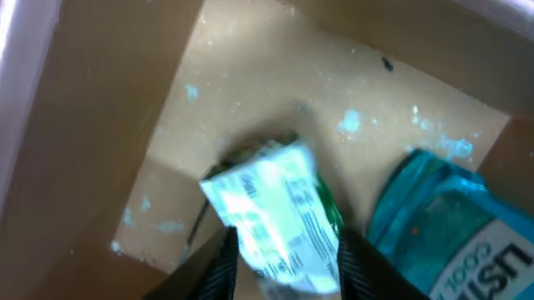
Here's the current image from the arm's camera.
The planar move that aligns the end effector with the teal mouthwash bottle seen at (468, 248) is 2.5 in right and 0.2 in down.
